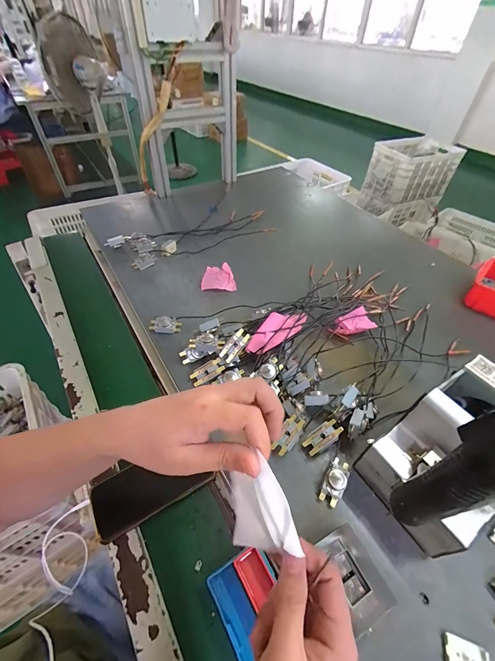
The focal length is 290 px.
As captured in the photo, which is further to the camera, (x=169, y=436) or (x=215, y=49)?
(x=215, y=49)

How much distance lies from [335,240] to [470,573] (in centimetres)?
80.7

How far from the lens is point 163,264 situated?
69.8 cm

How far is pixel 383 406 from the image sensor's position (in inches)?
19.86

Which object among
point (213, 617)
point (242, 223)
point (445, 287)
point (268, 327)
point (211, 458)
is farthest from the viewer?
point (242, 223)

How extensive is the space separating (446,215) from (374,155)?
638 millimetres

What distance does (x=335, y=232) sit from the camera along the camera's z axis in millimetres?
929

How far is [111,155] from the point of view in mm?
1802

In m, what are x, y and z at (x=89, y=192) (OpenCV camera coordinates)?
(-1.130, -0.985, 2.072)

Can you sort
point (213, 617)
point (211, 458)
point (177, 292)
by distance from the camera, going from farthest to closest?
1. point (177, 292)
2. point (213, 617)
3. point (211, 458)

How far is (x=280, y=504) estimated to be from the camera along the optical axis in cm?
21.5

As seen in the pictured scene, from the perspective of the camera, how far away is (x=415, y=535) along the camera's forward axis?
0.344 meters

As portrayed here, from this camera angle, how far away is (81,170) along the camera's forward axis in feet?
6.650

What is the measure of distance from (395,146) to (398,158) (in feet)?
0.912

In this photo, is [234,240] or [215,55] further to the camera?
[215,55]

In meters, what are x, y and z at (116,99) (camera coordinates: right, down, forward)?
(-0.890, -1.567, 1.969)

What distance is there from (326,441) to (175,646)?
0.283m

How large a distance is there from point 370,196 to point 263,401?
2.246m

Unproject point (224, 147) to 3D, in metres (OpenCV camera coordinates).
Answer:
(-0.084, -0.662, 1.052)

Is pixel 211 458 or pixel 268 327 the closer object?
pixel 211 458

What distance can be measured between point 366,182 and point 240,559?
91.70 inches

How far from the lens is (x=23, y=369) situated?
0.675m

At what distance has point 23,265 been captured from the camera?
0.767 m
